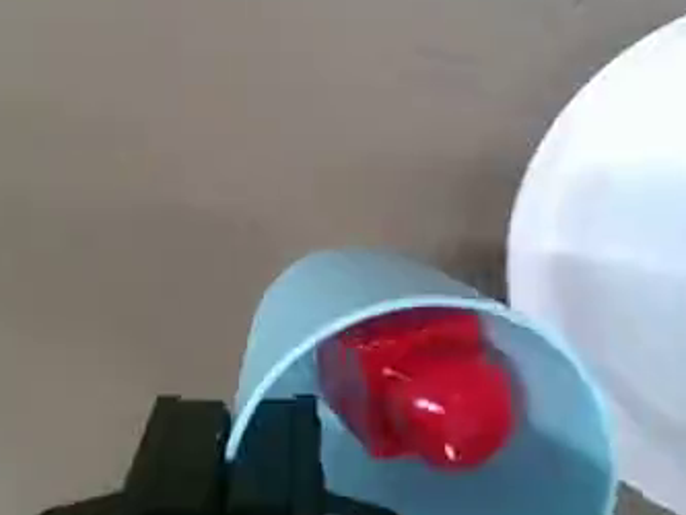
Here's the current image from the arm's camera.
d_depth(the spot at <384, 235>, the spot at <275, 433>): 18.1 centimetres
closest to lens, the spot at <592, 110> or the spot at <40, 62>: the spot at <592, 110>
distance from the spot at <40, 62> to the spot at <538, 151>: 22.6 centimetres
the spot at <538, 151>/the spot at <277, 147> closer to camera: the spot at <538, 151>
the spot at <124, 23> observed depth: 32.8 centimetres
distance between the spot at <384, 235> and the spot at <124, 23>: 14.3 centimetres
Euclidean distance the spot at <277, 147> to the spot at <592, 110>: 12.3 centimetres
